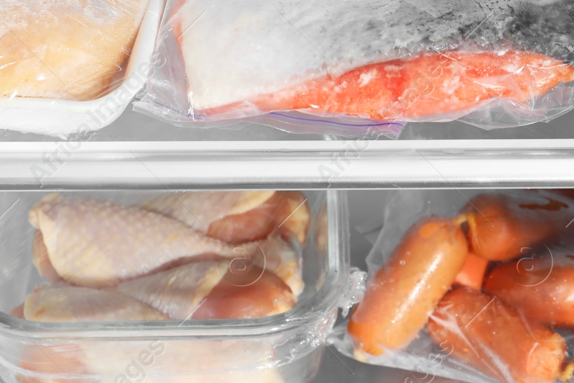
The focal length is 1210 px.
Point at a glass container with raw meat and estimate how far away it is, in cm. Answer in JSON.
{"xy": [156, 294], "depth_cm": 65.7}
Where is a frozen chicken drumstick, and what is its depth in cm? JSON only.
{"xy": [115, 241], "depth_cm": 67.0}
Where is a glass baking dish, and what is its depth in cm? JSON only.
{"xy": [151, 343], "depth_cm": 64.9}
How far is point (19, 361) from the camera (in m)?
0.66
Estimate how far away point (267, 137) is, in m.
0.55
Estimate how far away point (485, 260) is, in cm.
70.8
